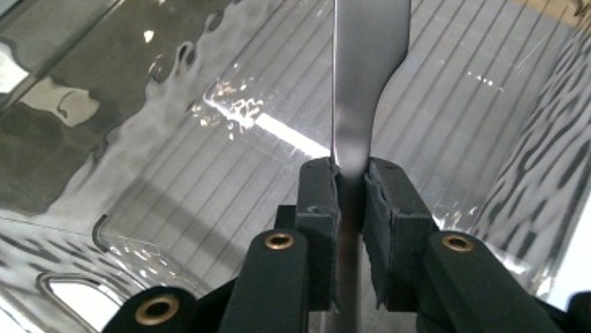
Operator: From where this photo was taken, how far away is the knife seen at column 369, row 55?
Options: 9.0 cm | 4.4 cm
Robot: 9.0 cm
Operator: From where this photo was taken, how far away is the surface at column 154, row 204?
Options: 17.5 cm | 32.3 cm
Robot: 17.5 cm
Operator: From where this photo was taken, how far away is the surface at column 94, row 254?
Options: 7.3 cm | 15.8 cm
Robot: 15.8 cm
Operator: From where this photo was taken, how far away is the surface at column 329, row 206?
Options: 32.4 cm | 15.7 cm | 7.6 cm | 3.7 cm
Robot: 7.6 cm
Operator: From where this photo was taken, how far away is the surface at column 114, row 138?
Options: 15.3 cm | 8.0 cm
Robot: 15.3 cm
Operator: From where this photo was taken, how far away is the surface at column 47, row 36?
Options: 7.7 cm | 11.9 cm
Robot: 11.9 cm
